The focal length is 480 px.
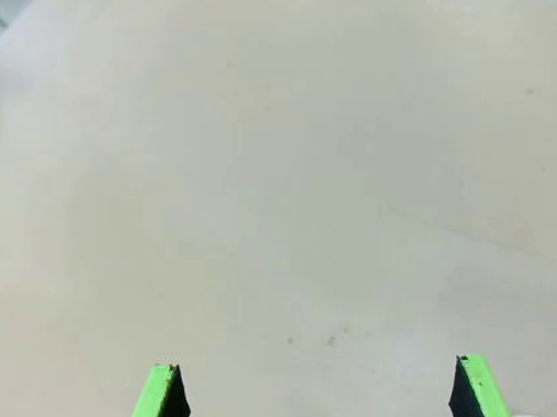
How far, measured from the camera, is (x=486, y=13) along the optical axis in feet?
1.107

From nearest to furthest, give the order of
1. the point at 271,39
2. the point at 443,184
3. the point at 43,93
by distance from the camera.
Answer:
the point at 443,184, the point at 271,39, the point at 43,93

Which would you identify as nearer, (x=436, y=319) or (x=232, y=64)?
(x=436, y=319)

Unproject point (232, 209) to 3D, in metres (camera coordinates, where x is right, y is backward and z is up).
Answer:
(-0.033, -0.347, -0.001)

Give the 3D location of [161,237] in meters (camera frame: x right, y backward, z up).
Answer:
(-0.090, -0.364, -0.022)

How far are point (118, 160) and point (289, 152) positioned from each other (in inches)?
6.95

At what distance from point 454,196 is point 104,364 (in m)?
0.274

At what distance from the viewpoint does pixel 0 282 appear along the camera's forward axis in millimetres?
438

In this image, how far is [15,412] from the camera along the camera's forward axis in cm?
35.2

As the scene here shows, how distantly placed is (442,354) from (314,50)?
0.865 ft

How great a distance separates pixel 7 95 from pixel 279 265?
56.1 centimetres

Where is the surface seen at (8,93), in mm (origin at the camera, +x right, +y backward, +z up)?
(-405, -637, 181)

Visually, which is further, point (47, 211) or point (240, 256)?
point (47, 211)

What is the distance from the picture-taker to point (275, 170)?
0.347m

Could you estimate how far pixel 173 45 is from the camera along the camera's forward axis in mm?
484

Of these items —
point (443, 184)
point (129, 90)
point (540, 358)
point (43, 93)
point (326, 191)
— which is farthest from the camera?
point (43, 93)

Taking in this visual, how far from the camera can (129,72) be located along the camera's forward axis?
1.632 ft

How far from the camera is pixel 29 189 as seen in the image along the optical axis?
0.483m

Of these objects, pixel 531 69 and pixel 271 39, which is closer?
pixel 531 69

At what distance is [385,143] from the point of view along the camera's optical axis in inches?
12.58

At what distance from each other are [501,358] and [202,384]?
0.183 meters

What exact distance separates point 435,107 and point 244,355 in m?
0.208

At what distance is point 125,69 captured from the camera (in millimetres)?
502
